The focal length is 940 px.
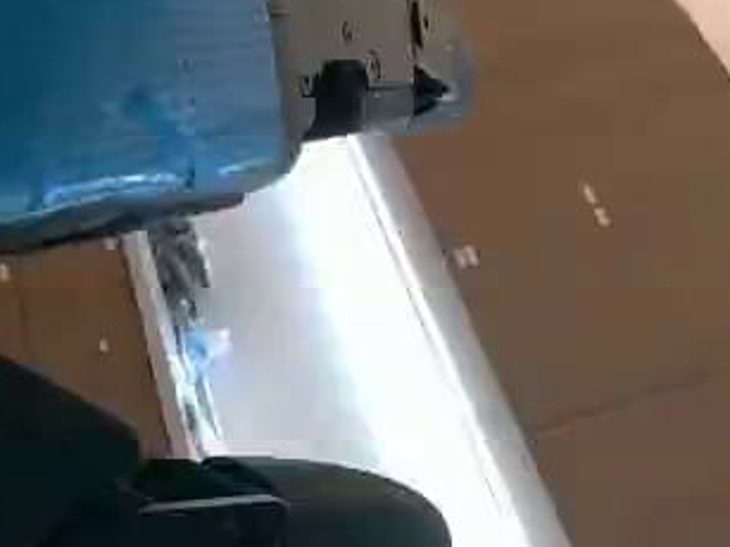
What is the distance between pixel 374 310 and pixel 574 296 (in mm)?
437

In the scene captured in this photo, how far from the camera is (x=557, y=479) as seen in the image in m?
1.72

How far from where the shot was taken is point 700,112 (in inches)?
84.26

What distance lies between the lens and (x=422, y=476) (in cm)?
186.9

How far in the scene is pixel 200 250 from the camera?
7.210 ft

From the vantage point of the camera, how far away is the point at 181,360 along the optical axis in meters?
1.97

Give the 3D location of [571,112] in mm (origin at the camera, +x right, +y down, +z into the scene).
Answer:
(458, -353, 2160)

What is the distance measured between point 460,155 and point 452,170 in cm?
4.1

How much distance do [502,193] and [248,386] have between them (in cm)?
68.8

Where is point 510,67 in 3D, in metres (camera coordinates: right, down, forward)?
(0.331, -0.469, 2.237)

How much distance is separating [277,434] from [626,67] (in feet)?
3.78

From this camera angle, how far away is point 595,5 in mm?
2323

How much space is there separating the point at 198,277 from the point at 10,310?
0.43 metres

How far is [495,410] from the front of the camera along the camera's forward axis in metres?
1.86

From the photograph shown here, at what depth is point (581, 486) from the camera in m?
1.71

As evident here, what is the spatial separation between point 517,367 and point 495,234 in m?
0.31

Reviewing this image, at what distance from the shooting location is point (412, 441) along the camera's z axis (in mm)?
1914

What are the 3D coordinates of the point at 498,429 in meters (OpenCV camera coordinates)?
(0.261, 0.309, 1.837)
